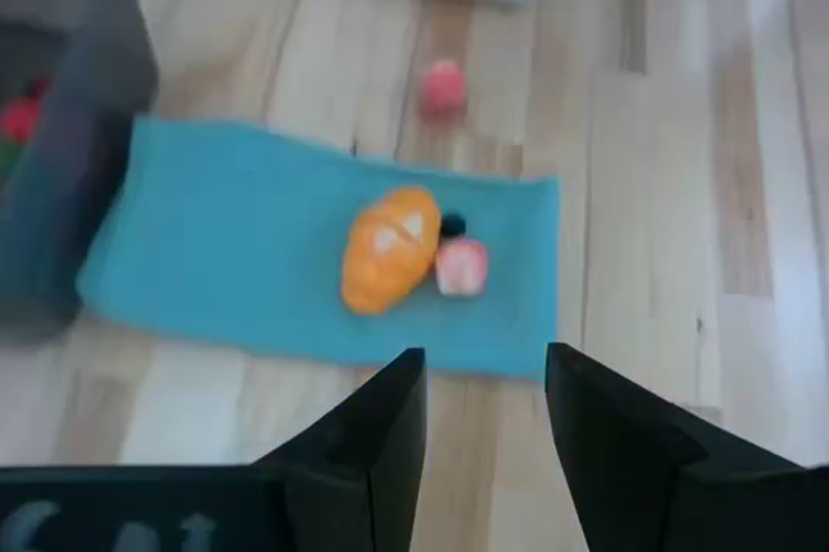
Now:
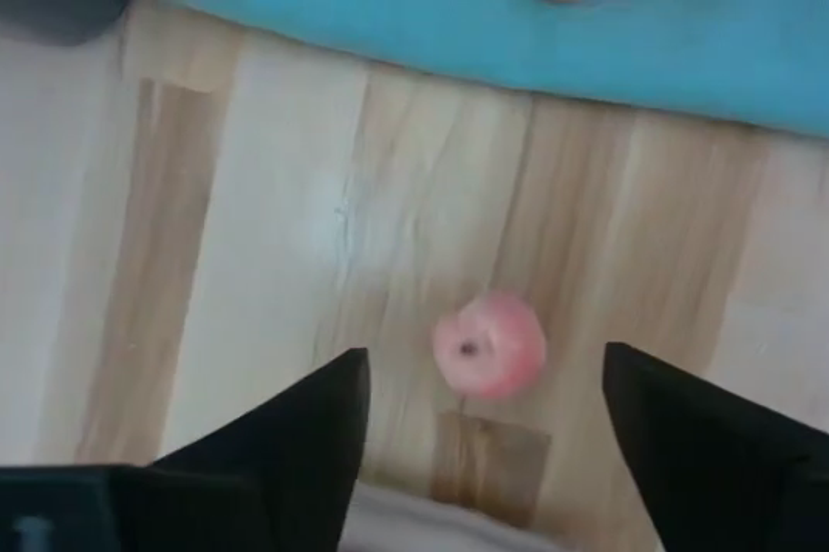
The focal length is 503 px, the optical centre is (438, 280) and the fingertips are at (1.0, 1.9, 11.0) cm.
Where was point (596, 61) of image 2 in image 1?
[392, 348]
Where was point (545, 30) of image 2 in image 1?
[360, 331]
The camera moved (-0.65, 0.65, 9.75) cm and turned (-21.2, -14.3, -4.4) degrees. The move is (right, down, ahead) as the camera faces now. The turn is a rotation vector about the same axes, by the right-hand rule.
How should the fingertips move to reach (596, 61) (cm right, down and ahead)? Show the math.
In image 1: (392, 348)
Lens distortion: small
Without the rotation = (392, 348) rotated by (21.2, 14.3, 4.4) degrees = (522, 159)
Disparity in y = 159 - 61 = 98 px
Pixels from centre = 159 - 280 = -121 px
Depth = (focal length * move down - pixels from centre * move ahead) / disparity = (503 * 0.65 - (-121) * 9.75) / 98 = (326.95 - (-1179.75)) / 98 = 1506.7 / 98 = 15.4 cm
Right of the camera = (x - centre x) * depth / focal length = (596 - 438) * 15.4 / 503 = 4.8 cm
Down from the camera = (y - centre y) * depth / focal length = (61 - 280) * 15.4 / 503 = -6.7 cm
Offset = (right, down, depth) - fingertips = (4.8, -6.7, 15.4) - (1.0, 1.9, 11.0) = (3.8, -8.6, 4.4) cm
Would the fingertips close on that exact spot? no
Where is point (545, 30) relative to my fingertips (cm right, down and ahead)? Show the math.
In image 1: (360, 331)
Lens distortion: small
Without the rotation = (360, 331) rotated by (21.2, 14.3, 4.4) degrees = (491, 139)
Disparity in y = 139 - 30 = 109 px
Pixels from centre = 139 - 280 = -141 px
Depth = (focal length * move down - pixels from centre * move ahead) / disparity = (503 * 0.65 - (-141) * 9.75) / 109 = (326.95 - (-1374.75)) / 109 = 1701.7 / 109 = 15.6 cm
Right of the camera = (x - centre x) * depth / focal length = (545 - 438) * 15.6 / 503 = 3.3 cm
Down from the camera = (y - centre y) * depth / focal length = (30 - 280) * 15.6 / 503 = -7.8 cm
Offset = (right, down, depth) - fingertips = (3.3, -7.8, 15.6) - (1.0, 1.9, 11.0) = (2.3, -9.7, 4.6) cm
Would the fingertips close on that exact spot? no
